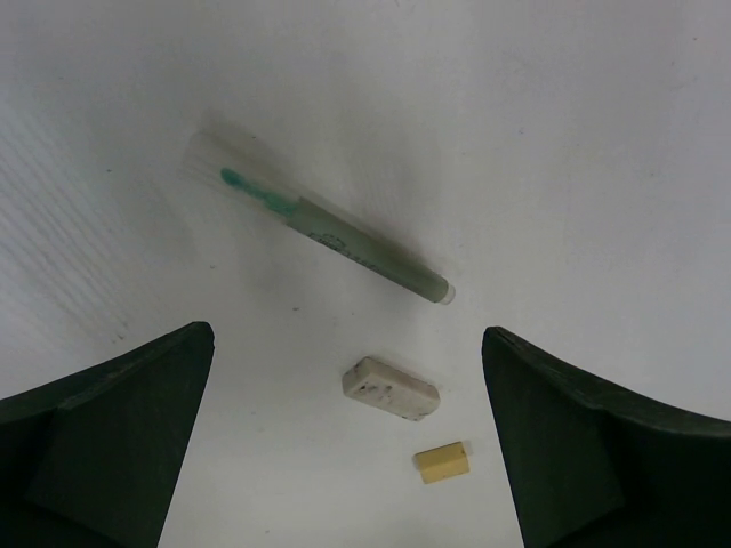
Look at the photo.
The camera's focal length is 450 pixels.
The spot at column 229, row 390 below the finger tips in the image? yes
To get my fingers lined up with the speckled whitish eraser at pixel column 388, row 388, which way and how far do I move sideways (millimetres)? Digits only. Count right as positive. 19
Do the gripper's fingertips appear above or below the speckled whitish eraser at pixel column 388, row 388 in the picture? above
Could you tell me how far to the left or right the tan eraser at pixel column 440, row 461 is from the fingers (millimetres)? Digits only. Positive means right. 57
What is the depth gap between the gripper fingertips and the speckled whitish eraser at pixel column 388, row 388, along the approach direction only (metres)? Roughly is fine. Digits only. 0.02
